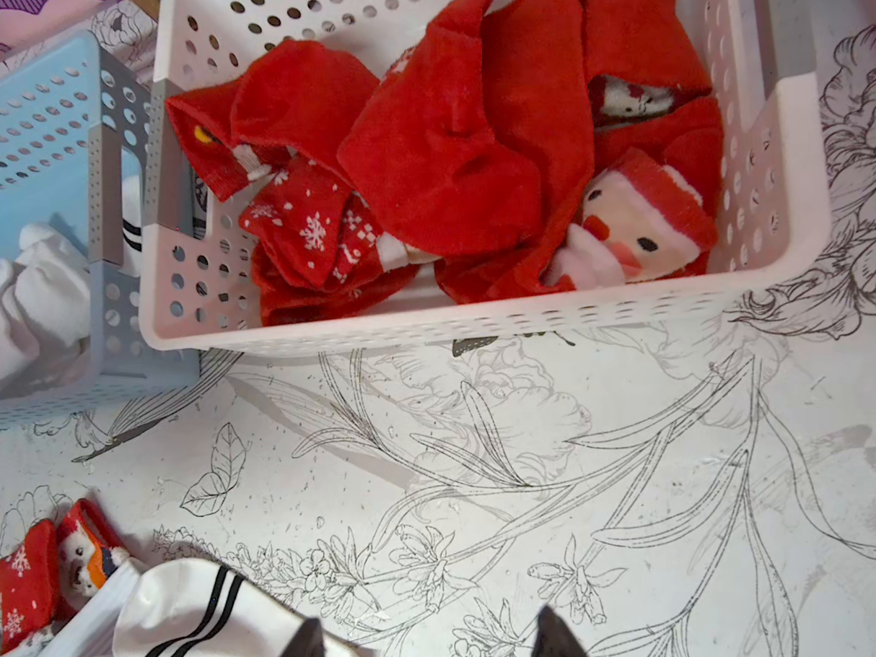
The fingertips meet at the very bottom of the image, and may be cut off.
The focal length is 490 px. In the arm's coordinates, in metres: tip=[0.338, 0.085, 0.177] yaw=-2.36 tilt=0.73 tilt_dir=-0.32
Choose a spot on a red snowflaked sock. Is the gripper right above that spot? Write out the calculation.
Red snowflaked sock: at (449, 187)
Going straight down, the gripper lands at: (552, 533)
Offset right in the picture ≈ -0.025 m
Offset up in the picture ≈ 0.138 m
Picture right, in the arm's axes = (cos(yaw), sin(yaw)) = (cos(-2.36), sin(-2.36)) = (-0.710, -0.704)
Picture up, in the arm's axes = (-sin(yaw), cos(yaw)) = (0.704, -0.710)
Move = offset right × picture right + offset up × picture up = -0.025 × (-0.710, -0.704) + 0.138 × (0.704, -0.710) = (0.115, -0.080) m
Goal = tip + move = (0.338, 0.085) + (0.115, -0.080) = (0.453, 0.005) m
Distance to move = √(0.115² + (-0.080)²) = 0.140 m
Lined up (within 0.02 m)? 0.140 ≥ 0.02, so no
